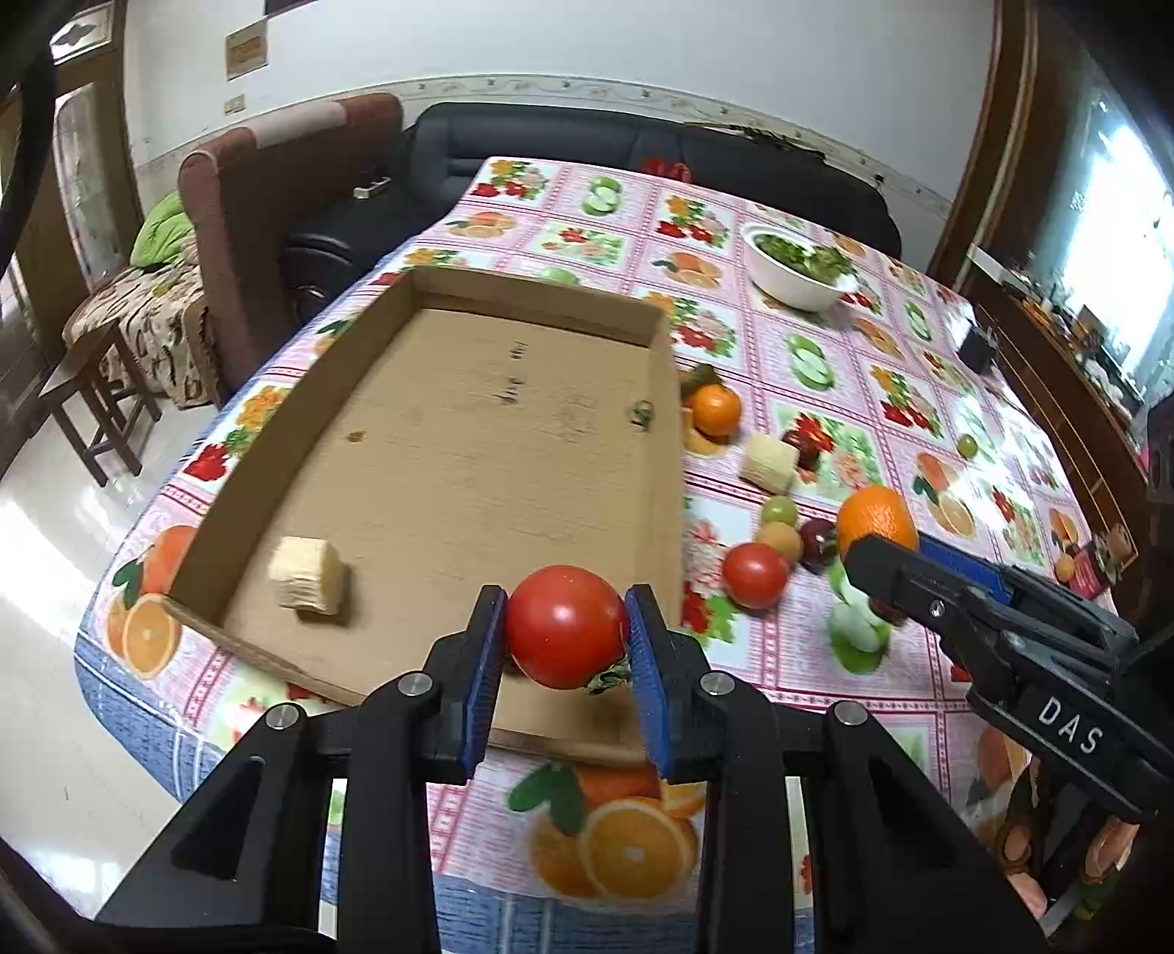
The pale cut block at (303,568) is fixed in place. Closer to the camera or farther from it: which way does the cardboard tray at (462,442) have to go to reach it? Answer: closer
Is the smooth red tomato at (564,617) thinner than 2 cm in width? True or false? Answer: False
Toward the pale cut block at (303,568): must the smooth red tomato at (564,617) shift left or right in the frame? Answer: left
